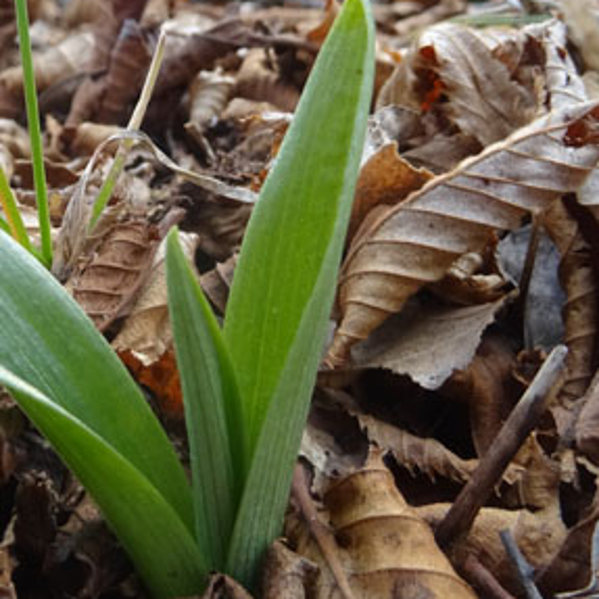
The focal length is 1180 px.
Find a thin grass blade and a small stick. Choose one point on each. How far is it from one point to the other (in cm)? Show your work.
Thin grass blade: pixel (26, 69), depth ~ 16.0 cm
Small stick: pixel (499, 453), depth ~ 15.2 cm
Offset across the image ~ 8.0 cm
Depth offset = 16.0 - 15.2 = 0.8 cm
Straight-line distance = sqrt(offset across the image**2 + depth offset**2) = sqrt(8.0**2 + 0.8**2) = 8.0 cm
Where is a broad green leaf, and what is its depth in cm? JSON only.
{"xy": [293, 280], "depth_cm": 14.1}
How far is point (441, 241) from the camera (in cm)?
18.0
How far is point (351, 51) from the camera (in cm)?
13.2
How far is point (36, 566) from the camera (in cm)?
16.5
